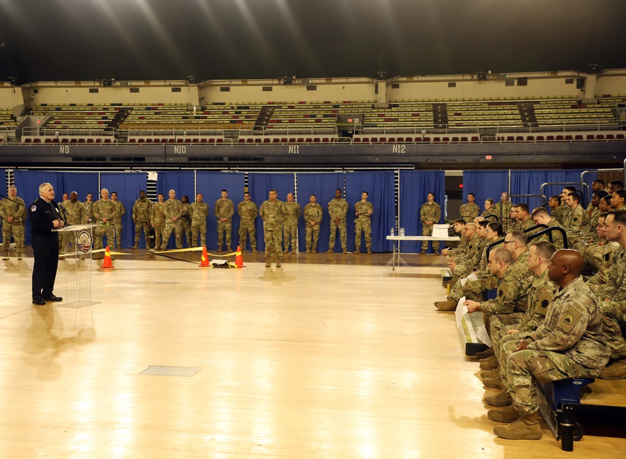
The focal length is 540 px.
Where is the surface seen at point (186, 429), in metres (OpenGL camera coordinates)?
(-0.82, -1.29, -3.47)

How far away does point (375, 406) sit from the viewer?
153 inches

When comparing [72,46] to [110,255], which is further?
[72,46]

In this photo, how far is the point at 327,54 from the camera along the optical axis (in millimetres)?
23266

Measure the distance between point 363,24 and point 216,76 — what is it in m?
6.92

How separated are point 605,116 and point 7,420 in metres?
21.8

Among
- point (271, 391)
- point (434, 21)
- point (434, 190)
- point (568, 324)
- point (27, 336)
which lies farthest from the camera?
point (434, 21)

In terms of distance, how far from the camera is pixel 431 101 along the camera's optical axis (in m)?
23.3

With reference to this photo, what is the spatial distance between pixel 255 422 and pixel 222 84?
23.2 m

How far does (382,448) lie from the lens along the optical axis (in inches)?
126

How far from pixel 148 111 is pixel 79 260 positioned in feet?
42.1

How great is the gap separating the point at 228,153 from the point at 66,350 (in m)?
14.0

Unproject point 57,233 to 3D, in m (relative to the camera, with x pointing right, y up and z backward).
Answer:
(-3.66, -0.06, -7.67)

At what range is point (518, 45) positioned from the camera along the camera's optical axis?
72.4 ft

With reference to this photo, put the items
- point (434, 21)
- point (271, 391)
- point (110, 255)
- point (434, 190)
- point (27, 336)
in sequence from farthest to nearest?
point (434, 21), point (434, 190), point (110, 255), point (27, 336), point (271, 391)

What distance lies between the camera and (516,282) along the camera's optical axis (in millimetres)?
4465

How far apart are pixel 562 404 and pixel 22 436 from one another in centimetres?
333

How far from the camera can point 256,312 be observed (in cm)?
700

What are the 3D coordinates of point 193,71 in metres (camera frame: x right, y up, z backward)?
(-5.33, 7.05, -23.92)

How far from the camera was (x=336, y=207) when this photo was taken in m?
14.0

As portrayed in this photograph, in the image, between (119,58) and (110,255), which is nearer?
(110,255)

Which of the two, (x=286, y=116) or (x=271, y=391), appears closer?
(x=271, y=391)

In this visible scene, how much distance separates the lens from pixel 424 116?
21516 millimetres
